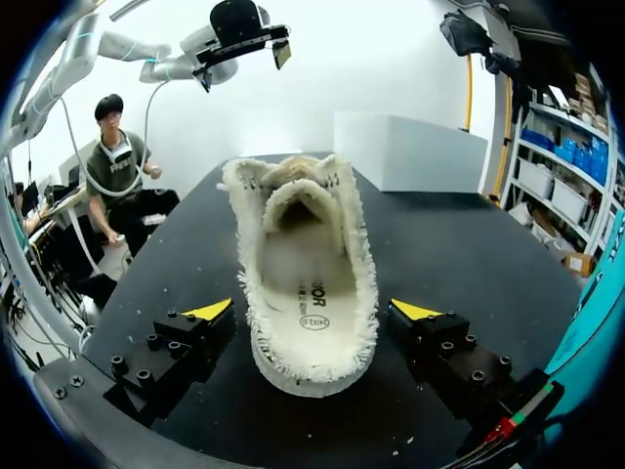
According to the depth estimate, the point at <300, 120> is 51.2 inches from the camera.
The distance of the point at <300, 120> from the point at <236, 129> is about 17.9 inches.
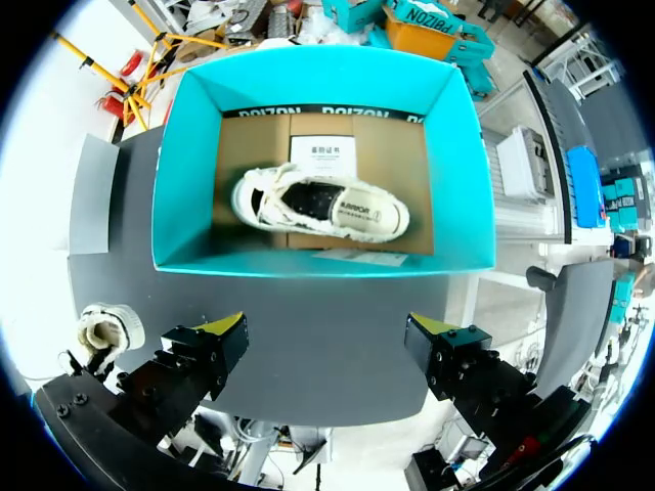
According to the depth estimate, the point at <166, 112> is 40.8 inches from the camera.
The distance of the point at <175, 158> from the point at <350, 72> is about 10.7 inches.
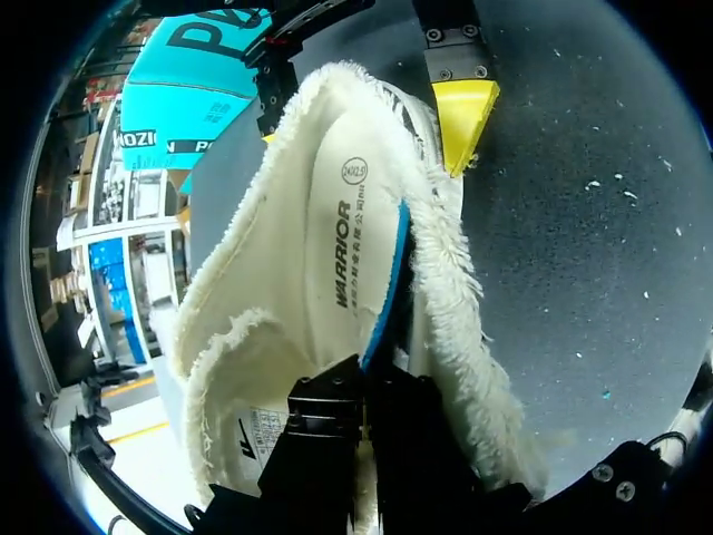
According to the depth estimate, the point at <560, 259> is 2.8 inches from the camera.
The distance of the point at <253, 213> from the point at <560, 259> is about 5.1 inches.
